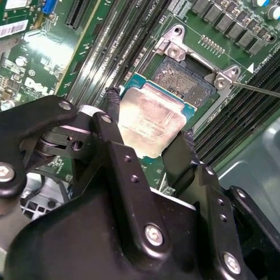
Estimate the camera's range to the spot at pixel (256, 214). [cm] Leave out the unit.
10.5

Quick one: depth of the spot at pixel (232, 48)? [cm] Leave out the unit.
17.5

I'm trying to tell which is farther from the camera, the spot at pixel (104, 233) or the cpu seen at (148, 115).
cpu seen at (148, 115)

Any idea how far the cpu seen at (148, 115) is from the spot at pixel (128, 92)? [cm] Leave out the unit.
1.9

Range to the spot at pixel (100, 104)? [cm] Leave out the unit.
19.9

